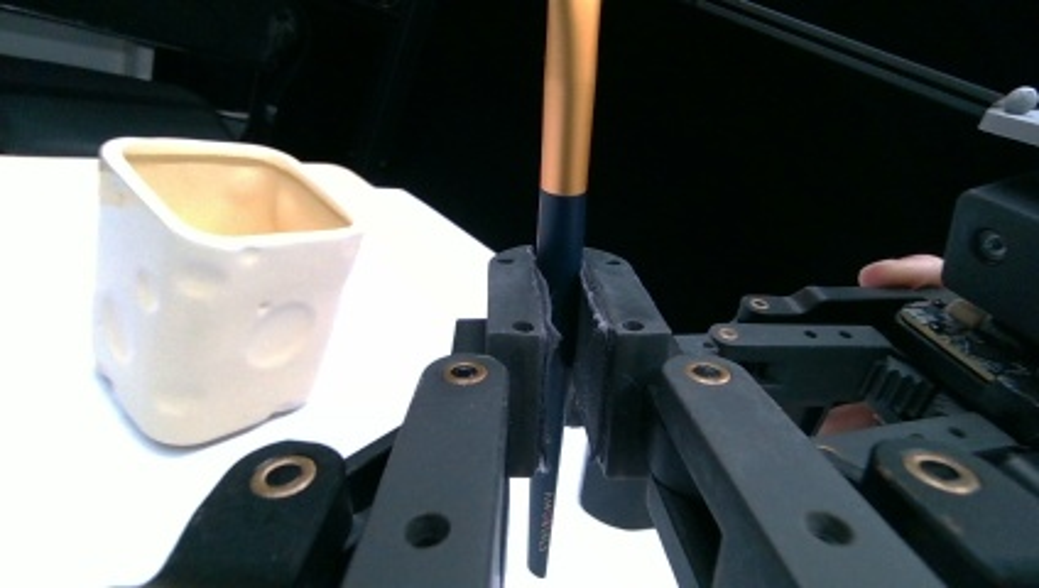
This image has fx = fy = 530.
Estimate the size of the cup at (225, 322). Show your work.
True span: about 13.3 cm
Edges: (220, 437), (233, 143)
Span in the image = sqrt((233 - 220)^2 + (437 - 143)^2) = 294 px
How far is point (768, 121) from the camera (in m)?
0.959
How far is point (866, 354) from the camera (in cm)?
14.3
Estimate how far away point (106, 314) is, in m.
0.217
